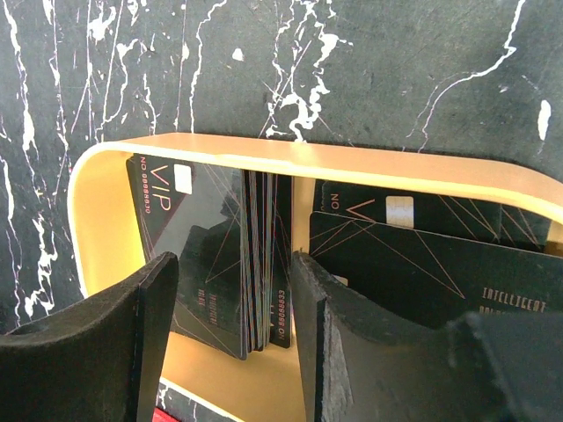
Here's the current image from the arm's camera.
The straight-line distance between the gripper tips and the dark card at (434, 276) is 0.07 m.
